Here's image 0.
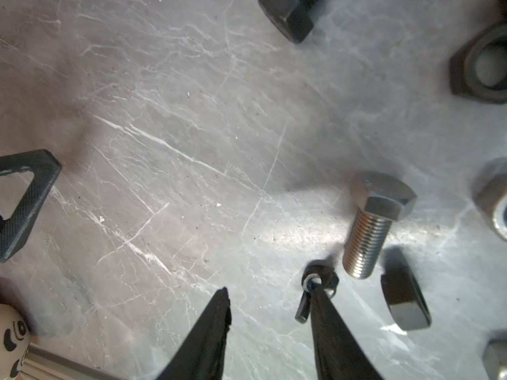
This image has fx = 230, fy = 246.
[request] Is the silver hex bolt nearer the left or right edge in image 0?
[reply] right
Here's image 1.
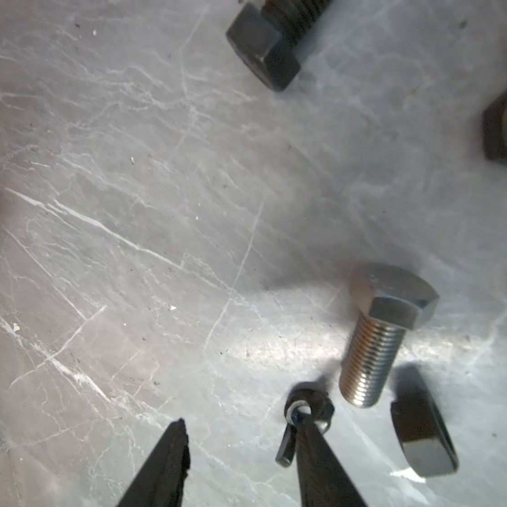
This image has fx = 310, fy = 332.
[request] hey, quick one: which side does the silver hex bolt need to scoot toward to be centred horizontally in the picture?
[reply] left
